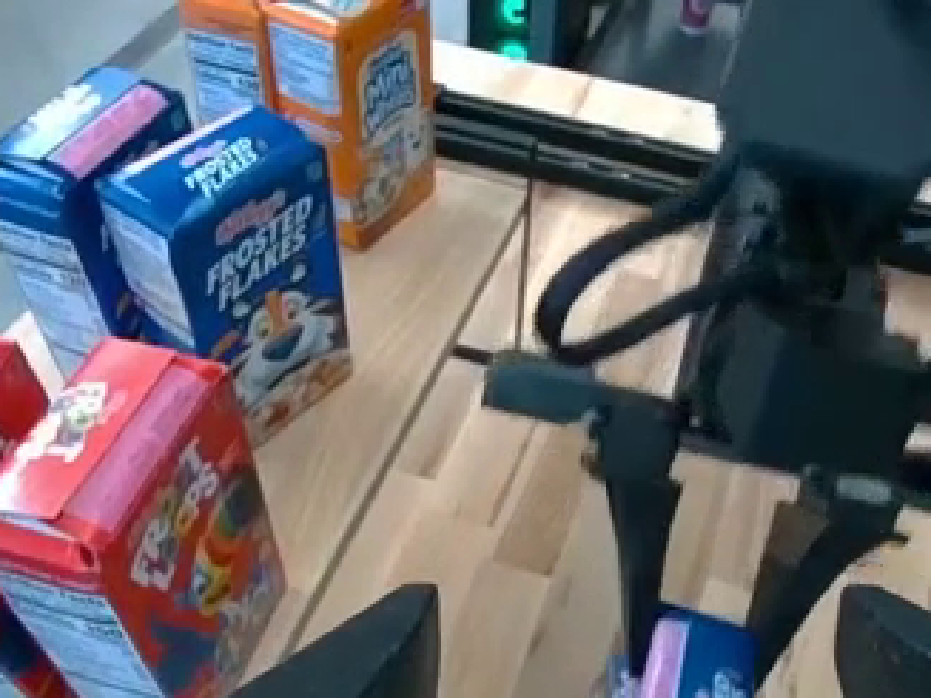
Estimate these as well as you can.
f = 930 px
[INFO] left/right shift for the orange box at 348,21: Left 10.7cm
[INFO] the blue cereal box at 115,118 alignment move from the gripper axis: Left 17.7cm and up 6.2cm
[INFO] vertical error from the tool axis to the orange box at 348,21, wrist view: Up 10.2cm
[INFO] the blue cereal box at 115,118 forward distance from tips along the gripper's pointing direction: 26.4cm
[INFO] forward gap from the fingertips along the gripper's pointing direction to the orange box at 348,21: 34.8cm
